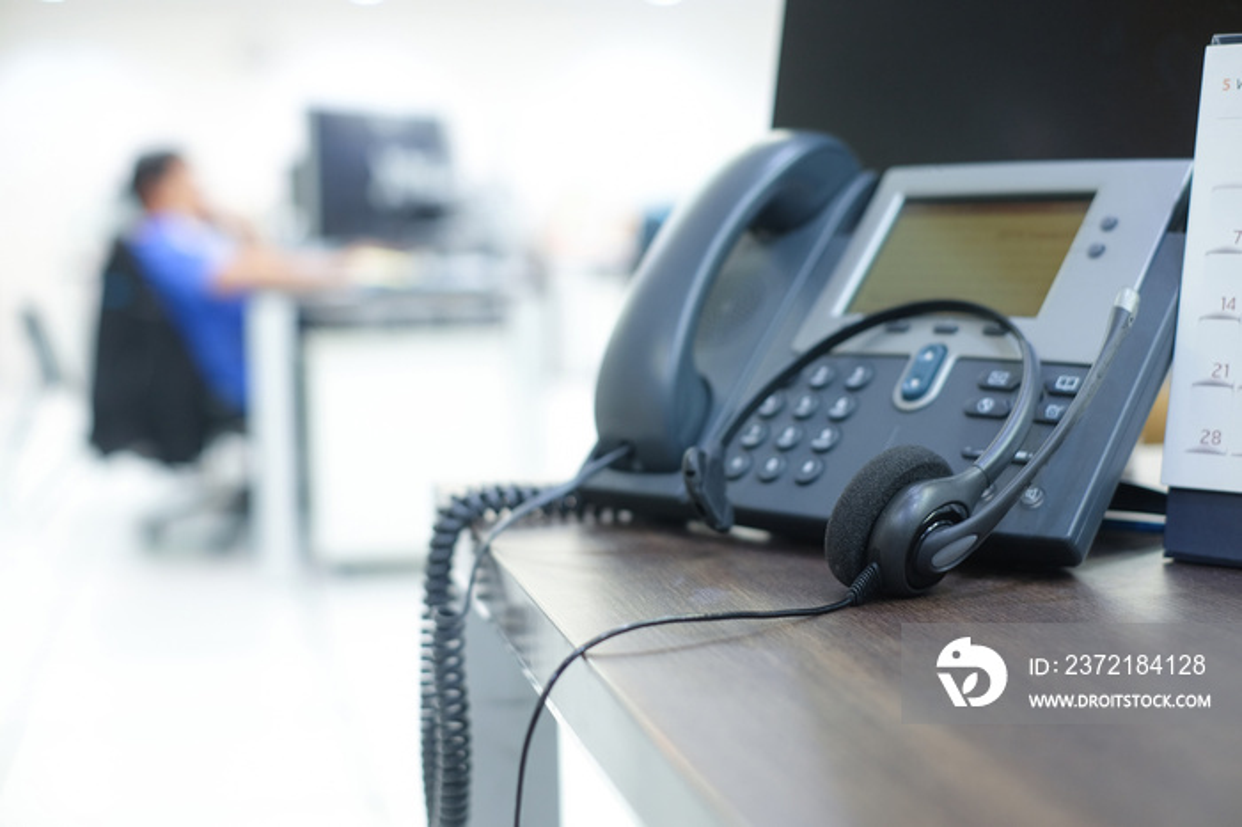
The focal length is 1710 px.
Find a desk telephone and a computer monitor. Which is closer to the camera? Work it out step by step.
Desk telephone: at (902, 368), depth ≈ 80.1 cm
Computer monitor: at (377, 178), depth ≈ 376.0 cm
Comparison: 80.1 < 376.0
Answer: desk telephone
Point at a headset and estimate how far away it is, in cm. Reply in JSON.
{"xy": [912, 476], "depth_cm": 69.9}
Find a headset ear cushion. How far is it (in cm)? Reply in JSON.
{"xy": [873, 504], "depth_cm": 68.8}
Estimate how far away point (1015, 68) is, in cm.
90.8
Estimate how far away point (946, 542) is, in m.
0.683
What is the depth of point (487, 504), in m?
0.860
